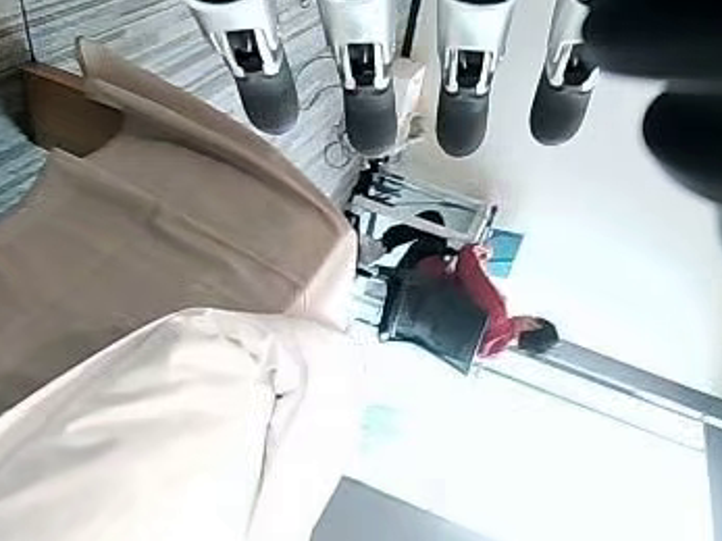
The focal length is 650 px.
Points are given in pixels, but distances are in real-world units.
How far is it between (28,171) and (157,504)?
0.728 meters

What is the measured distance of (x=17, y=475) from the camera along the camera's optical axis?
1.686ft

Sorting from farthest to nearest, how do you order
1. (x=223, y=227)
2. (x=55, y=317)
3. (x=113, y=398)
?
(x=223, y=227) → (x=55, y=317) → (x=113, y=398)

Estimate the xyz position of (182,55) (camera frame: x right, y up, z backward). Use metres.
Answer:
(-0.339, 0.416, -1.340)

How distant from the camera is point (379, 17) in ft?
0.460

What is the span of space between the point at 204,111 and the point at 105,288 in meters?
0.341

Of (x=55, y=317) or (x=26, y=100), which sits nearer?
(x=55, y=317)

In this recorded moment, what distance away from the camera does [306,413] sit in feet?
2.265

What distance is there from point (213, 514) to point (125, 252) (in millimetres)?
301

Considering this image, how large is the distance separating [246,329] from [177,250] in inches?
6.88

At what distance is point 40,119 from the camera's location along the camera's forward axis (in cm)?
104.4

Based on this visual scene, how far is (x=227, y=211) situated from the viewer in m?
0.835

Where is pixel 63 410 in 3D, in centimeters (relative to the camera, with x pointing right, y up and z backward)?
(-22.8, -11.0, -54.8)

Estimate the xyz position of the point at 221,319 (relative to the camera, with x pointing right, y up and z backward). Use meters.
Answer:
(-0.125, -0.046, -0.621)

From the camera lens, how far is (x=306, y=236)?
2.790 feet

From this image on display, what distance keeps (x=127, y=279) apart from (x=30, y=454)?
22.9 cm

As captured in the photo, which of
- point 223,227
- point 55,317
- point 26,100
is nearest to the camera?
point 55,317

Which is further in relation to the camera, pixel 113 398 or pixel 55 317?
pixel 55 317

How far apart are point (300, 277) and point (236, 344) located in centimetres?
18.0

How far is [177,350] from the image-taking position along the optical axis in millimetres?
587

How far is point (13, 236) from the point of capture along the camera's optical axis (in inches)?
28.73

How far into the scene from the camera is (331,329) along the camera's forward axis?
2.535 ft

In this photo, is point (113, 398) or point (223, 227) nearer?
point (113, 398)
